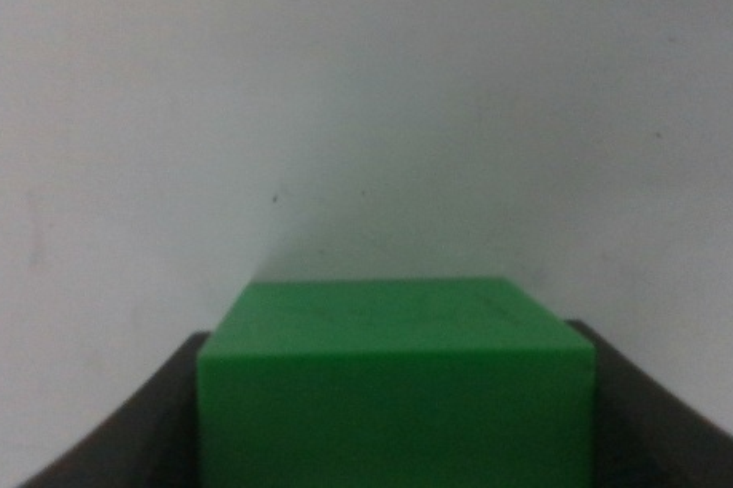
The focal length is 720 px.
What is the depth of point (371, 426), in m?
0.093
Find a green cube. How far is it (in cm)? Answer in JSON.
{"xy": [384, 383], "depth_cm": 9.3}
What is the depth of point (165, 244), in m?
0.137
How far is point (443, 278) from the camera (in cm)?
13.9
